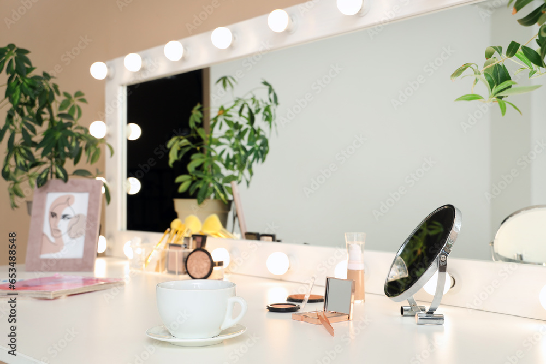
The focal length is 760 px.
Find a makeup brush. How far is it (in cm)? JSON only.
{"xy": [155, 248], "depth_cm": 171.6}
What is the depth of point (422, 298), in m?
1.372
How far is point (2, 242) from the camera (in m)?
2.309
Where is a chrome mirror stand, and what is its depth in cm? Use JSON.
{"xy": [435, 302], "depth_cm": 119.6}
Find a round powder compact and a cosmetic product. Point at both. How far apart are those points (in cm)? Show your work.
Round powder compact: at (303, 297), depth ≈ 135.1 cm
Cosmetic product: at (356, 262), depth ≈ 137.0 cm
Difference in the image plane ≈ 11.3 cm
Depth difference = 137.0 - 135.1 = 1.9 cm
Total distance = √(difference in the image plane² + depth difference²) = √(11.3² + 1.9²) = 11.5 cm
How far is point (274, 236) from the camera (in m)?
1.668
